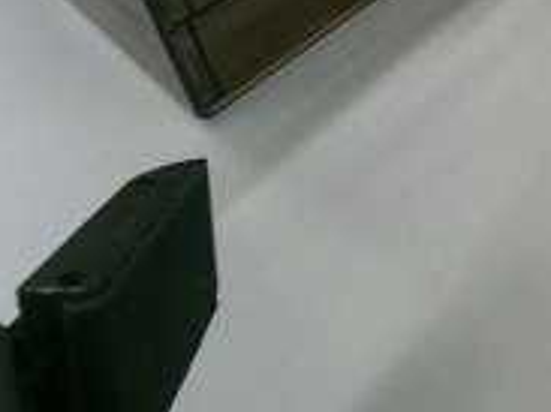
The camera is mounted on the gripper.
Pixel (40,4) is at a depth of 10.1 inches.
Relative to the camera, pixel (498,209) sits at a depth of 6.6 inches.
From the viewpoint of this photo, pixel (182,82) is 7.5 inches away.
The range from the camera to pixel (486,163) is 7.0 inches.
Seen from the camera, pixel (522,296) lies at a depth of 6.1 inches.
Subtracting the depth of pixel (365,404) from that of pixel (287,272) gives 0.9 inches.
